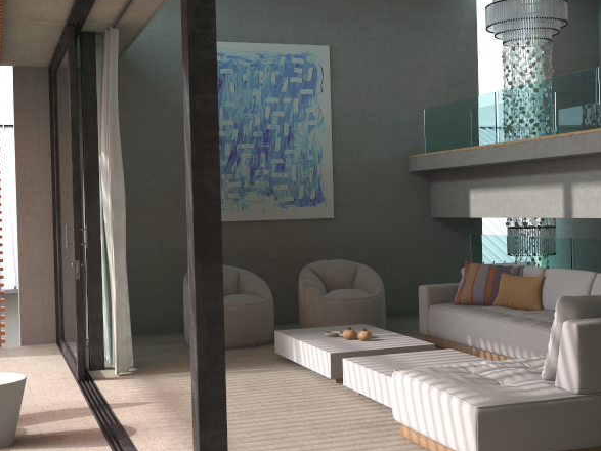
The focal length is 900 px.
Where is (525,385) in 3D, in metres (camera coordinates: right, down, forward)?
(1.20, 0.85, 4.82)

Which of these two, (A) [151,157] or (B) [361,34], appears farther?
(B) [361,34]

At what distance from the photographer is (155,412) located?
6.21 metres

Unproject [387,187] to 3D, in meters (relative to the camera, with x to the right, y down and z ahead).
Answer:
(1.06, -0.47, 11.02)

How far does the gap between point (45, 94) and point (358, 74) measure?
3.66 metres

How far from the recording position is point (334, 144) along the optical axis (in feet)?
35.4

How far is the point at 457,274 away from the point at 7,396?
7.00m

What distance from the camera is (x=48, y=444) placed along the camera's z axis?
18.1 ft

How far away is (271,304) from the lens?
364 inches

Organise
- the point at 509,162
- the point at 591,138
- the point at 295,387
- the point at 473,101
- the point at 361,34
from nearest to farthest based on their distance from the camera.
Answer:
the point at 295,387 < the point at 591,138 < the point at 509,162 < the point at 473,101 < the point at 361,34

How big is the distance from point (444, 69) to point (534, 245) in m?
2.64

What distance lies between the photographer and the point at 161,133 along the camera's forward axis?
10119 mm

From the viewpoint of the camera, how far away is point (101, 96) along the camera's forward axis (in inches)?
321

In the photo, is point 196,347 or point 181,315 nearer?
point 196,347

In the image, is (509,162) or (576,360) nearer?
(576,360)

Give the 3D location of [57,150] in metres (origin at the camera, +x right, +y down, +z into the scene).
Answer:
(-2.43, -0.75, 9.08)

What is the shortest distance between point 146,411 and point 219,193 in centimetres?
294

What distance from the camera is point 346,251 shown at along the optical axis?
10856mm

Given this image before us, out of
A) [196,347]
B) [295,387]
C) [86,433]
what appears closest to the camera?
[196,347]

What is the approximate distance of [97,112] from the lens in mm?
8446

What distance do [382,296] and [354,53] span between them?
124 inches

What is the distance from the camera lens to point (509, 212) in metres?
9.52

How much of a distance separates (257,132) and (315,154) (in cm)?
75
